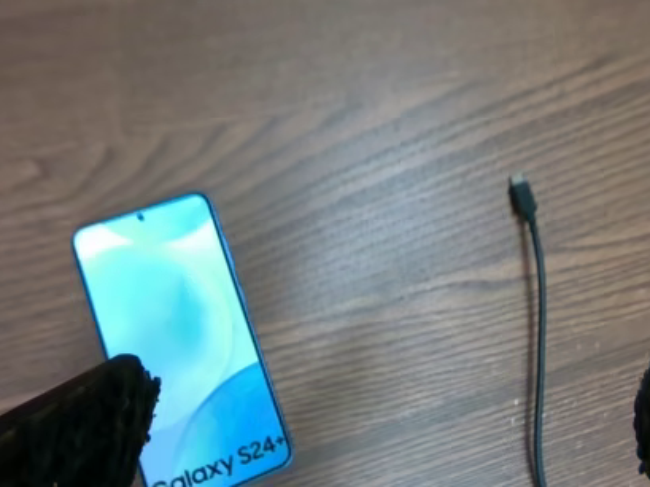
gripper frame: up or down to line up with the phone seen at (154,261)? down
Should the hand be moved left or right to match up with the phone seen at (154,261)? left
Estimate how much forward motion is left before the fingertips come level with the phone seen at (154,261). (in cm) 16.9
